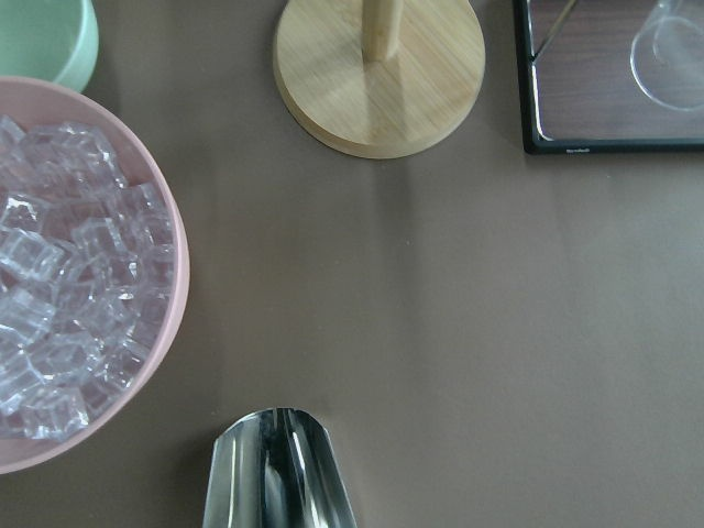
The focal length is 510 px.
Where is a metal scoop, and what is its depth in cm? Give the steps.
Pixel: (275, 475)
Edge pixels: (211, 468), (337, 468)
Span in the image = 337 - 211 = 126 px
Actual span ~ 7.6 cm
Distance = focal length * actual span / span in the image = 510 * 7.6 / 126 = 30.8 cm
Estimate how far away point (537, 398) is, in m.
0.340
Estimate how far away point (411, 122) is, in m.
0.357
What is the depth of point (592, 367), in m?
0.343
